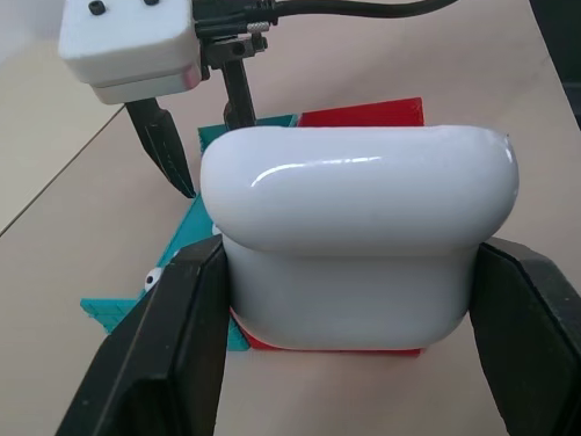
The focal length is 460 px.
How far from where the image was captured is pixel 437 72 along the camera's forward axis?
329mm

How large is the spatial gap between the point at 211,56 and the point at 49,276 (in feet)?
0.619

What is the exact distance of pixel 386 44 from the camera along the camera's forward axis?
1.281 ft

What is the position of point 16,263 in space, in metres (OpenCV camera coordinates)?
(-0.179, 0.030, 0.302)

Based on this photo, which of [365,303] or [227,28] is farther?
[227,28]

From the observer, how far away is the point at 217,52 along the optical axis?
0.546 feet

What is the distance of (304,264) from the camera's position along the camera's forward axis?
3.38 inches

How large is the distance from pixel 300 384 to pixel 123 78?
0.413ft

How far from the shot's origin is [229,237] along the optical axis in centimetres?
8.0

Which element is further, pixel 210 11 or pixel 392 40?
pixel 392 40

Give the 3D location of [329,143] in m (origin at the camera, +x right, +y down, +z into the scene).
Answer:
(0.006, -0.012, 0.074)

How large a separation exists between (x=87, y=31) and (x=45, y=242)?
20.7 cm

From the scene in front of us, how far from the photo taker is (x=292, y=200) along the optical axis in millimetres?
74

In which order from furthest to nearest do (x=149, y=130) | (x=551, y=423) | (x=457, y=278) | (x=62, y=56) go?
(x=149, y=130) → (x=62, y=56) → (x=457, y=278) → (x=551, y=423)

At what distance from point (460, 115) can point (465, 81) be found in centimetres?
4.4

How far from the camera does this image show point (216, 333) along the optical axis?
0.274 feet

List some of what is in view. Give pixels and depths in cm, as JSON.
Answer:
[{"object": "white case", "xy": [358, 234], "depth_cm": 7.6}]

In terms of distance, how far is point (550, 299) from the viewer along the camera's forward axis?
6.8 cm
